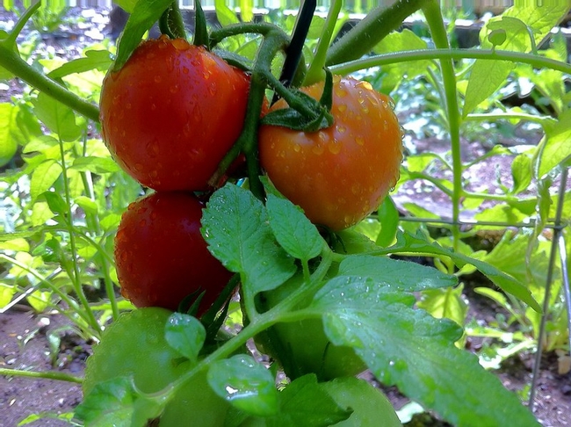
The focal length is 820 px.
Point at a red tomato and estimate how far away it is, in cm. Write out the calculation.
Pixel: (172, 114)
Edges: (144, 184), (200, 47)
Size in pixels = sqrt((200 - 144)^2 + (184 - 47)^2) = 148 px
Physical size: about 6.7 cm
Distance = focal length * physical size / size in pixels = 820 * 6.7 / 148 = 37.1 cm
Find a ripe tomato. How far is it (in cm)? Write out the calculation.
Pixel: (336, 156)
Edges: (289, 199), (389, 105)
Size in pixels = sqrt((389 - 289)^2 + (199 - 105)^2) = 137 px
Physical size: about 6.3 cm
Distance = focal length * physical size / size in pixels = 820 * 6.3 / 137 = 37.7 cm
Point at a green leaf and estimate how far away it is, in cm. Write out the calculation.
Pixel: (462, 261)
Edges: (397, 235), (539, 307)
Size in pixels = sqrt((539 - 397)^2 + (307 - 235)^2) = 159 px
Physical size: about 7.1 cm
Distance = focal length * physical size / size in pixels = 820 * 7.1 / 159 = 36.6 cm
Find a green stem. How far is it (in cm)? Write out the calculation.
Pixel: (75, 249)
Edges: (59, 138), (94, 329)
Size in pixels = sqrt((94 - 59)^2 + (329 - 138)^2) = 194 px
Physical size: about 15.2 cm
Distance = focal length * physical size / size in pixels = 820 * 15.2 / 194 = 64.2 cm
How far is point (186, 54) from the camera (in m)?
0.375
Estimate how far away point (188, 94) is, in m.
0.368
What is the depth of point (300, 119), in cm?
37.3
